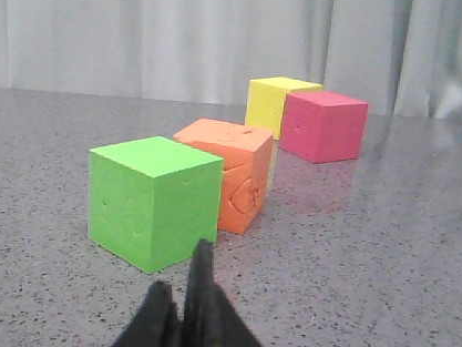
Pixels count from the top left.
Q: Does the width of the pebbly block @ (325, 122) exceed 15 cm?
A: no
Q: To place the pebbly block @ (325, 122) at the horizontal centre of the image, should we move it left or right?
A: left
